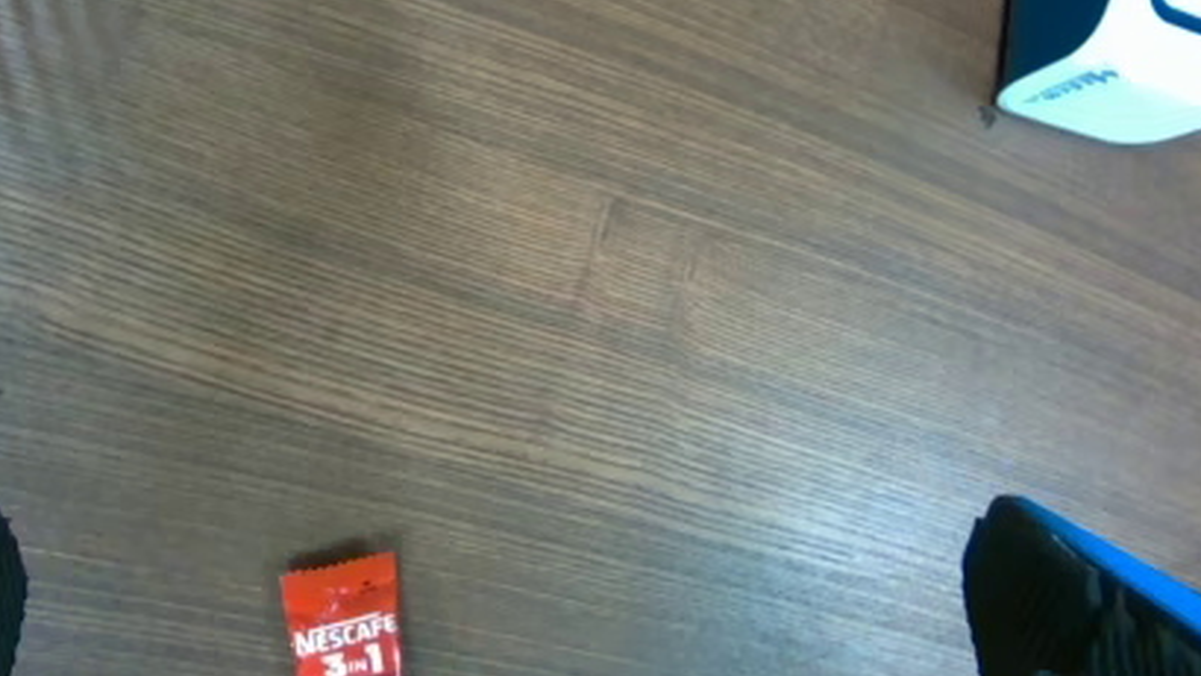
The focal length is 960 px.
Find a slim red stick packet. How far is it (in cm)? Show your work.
Pixel: (342, 598)
Opposite edges: (298, 656), (398, 646)
Span in the image = sqrt((398 - 298)**2 + (656 - 646)**2) = 100 px
Real span ~ 2.9 cm
Depth = focal length * real span / span in the image = 960 * 2.9 / 100 = 27.8 cm
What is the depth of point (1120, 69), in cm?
33.8
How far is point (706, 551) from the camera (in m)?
0.328
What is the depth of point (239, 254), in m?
0.292
